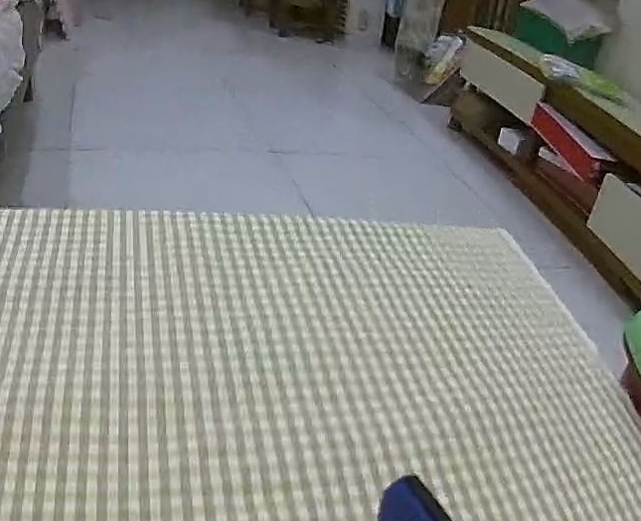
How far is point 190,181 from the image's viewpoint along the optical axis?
1.52m

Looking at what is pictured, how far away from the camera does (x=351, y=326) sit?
1.362 ft

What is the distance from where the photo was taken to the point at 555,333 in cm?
46.6

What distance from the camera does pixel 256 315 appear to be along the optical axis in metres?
0.40

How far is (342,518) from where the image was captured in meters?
0.28

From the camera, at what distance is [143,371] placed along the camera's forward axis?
0.34m

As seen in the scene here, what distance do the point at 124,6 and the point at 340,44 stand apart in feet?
4.47

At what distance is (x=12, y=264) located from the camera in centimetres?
39.1

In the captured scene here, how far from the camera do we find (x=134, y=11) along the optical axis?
3283mm

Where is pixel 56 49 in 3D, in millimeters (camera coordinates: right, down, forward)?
(-1124, -977, 2446)

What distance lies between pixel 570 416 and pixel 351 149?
62.49 inches

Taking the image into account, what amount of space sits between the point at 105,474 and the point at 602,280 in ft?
5.19

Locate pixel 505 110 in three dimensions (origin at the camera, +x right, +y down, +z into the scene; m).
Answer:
(0.656, -0.505, 1.998)

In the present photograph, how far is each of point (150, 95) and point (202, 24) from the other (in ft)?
4.32

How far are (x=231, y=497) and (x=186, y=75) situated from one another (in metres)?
2.23

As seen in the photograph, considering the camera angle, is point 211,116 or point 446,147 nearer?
point 211,116

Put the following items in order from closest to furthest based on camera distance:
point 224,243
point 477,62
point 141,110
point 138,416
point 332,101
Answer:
point 138,416, point 224,243, point 141,110, point 477,62, point 332,101

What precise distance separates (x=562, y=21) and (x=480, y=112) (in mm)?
470

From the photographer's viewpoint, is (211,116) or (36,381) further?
(211,116)

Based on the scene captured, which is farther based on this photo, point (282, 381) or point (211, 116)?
point (211, 116)

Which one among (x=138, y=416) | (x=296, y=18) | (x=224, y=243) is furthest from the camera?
(x=296, y=18)

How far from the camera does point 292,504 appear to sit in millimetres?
284

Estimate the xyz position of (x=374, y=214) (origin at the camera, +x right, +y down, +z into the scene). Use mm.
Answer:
(140, -118, 1566)
